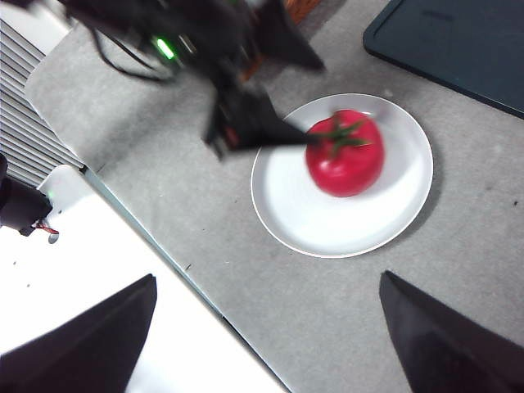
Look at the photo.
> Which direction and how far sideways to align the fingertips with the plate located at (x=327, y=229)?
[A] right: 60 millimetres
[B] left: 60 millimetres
A
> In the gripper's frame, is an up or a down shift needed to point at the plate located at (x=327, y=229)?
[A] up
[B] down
B
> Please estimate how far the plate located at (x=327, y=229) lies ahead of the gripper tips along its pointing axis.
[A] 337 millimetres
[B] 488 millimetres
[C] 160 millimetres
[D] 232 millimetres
D
